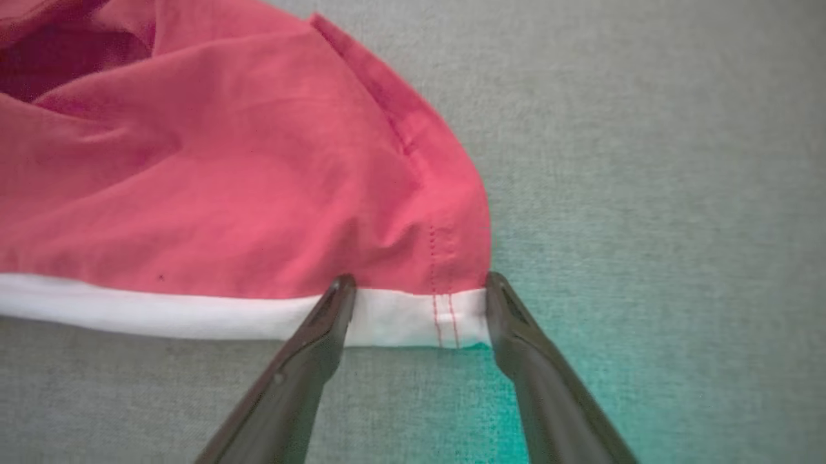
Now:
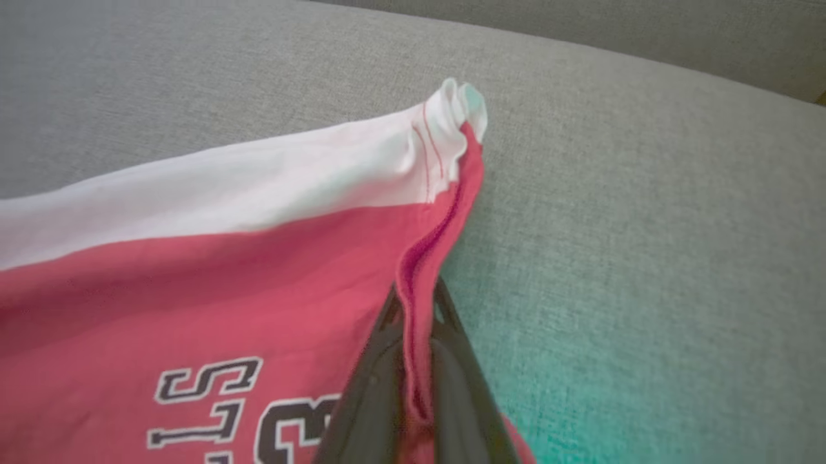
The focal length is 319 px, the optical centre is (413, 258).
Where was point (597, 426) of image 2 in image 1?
out of view
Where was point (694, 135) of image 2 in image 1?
out of view
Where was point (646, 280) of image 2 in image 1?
out of view
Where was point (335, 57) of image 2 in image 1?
out of view
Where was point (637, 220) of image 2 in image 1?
out of view
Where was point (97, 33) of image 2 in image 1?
out of view
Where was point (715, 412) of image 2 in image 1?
out of view
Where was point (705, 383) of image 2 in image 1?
out of view
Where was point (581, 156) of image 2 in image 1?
out of view
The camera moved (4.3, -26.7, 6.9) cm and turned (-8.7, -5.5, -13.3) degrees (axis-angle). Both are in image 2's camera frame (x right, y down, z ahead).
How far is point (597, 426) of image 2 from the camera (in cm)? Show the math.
In image 1: out of view, so can't triangulate
Estimated depth ≈ 8.6 cm
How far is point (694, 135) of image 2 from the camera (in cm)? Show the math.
In image 1: out of view, so can't triangulate
Estimated depth ≈ 11.9 cm
